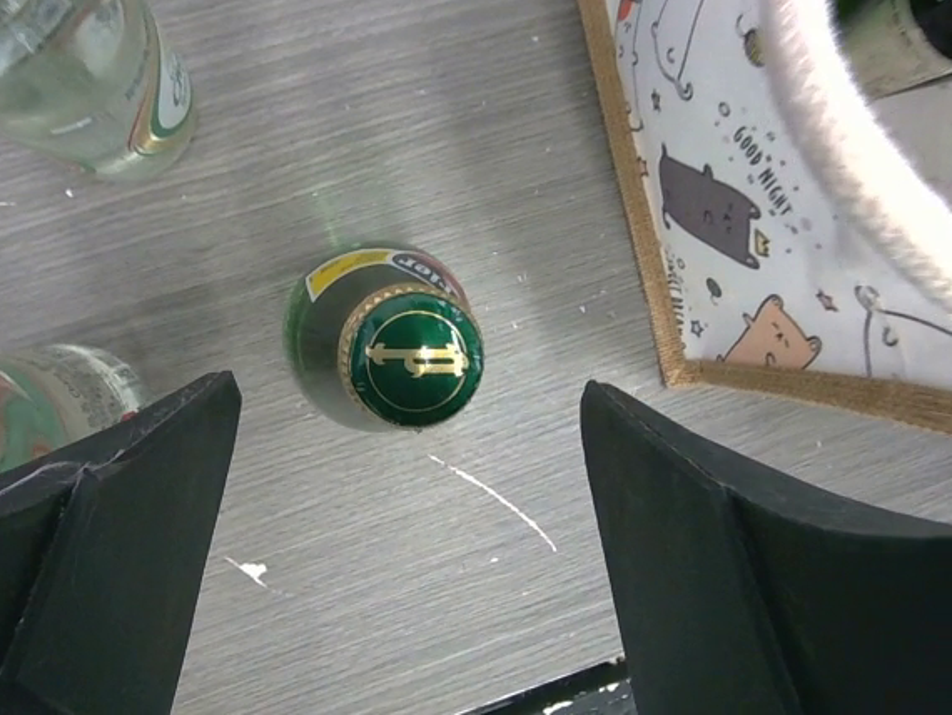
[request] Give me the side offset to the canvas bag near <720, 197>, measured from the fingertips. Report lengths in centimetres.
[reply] 11.7 cm right
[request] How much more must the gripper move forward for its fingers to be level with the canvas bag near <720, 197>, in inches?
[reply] 4.4 in
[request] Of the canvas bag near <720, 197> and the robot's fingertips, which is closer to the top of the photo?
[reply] the canvas bag near <720, 197>
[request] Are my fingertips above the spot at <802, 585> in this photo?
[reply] yes
